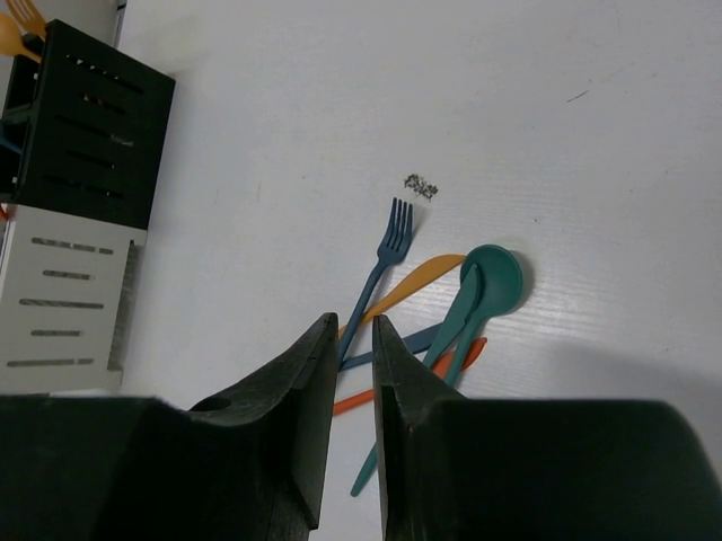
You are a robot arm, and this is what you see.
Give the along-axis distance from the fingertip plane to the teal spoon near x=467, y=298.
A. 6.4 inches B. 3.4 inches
B. 3.4 inches
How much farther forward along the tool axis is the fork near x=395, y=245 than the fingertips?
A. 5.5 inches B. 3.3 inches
A. 5.5 inches
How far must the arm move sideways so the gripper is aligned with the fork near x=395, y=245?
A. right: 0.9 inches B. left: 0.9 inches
A. right: 0.9 inches
